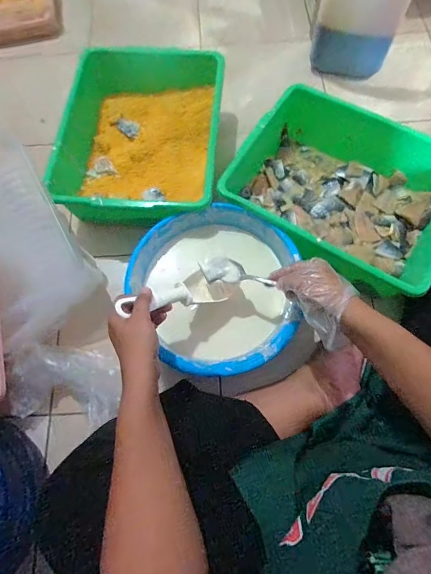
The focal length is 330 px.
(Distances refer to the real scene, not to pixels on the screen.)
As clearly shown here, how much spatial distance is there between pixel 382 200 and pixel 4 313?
733mm

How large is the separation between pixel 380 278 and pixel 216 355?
0.292m

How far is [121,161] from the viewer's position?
2.349 feet

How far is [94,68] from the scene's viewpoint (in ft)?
2.182

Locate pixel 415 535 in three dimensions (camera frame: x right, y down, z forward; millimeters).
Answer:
(130, 162, 214)

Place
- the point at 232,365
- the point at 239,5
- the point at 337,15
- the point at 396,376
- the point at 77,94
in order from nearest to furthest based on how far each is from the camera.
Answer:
the point at 396,376, the point at 232,365, the point at 77,94, the point at 337,15, the point at 239,5

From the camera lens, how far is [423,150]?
23.91 inches

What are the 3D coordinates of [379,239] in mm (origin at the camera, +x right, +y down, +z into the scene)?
(317, -92, 635)

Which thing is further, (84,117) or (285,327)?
(84,117)

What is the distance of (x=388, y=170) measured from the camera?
2.247 feet

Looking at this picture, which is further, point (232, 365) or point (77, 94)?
point (77, 94)

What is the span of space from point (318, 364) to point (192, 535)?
1.042 ft

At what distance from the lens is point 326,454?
0.439 m

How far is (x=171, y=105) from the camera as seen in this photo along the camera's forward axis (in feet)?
2.466

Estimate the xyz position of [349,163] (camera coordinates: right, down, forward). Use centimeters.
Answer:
(28.4, -26.4, 69.8)

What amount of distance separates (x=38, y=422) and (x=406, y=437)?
570mm

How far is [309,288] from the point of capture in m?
0.419

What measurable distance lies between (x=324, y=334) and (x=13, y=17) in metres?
1.108

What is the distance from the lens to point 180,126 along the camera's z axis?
73.8cm

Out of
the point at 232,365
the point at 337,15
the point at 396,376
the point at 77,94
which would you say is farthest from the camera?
the point at 337,15

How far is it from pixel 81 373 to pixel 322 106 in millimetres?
678

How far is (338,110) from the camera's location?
648 millimetres

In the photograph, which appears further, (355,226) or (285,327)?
(355,226)
